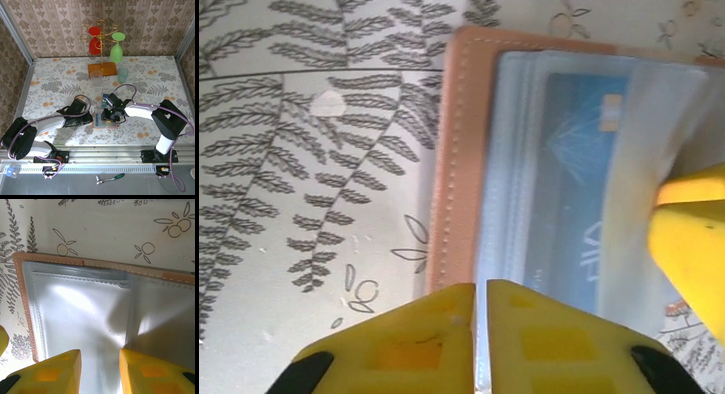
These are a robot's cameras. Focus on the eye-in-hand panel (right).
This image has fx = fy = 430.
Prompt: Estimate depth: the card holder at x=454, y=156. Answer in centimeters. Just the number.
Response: 11.0

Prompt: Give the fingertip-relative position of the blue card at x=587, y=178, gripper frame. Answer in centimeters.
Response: right by 3.3, then up by 0.3, then forward by 4.8

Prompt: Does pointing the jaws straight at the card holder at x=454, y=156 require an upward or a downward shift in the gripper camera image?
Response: up

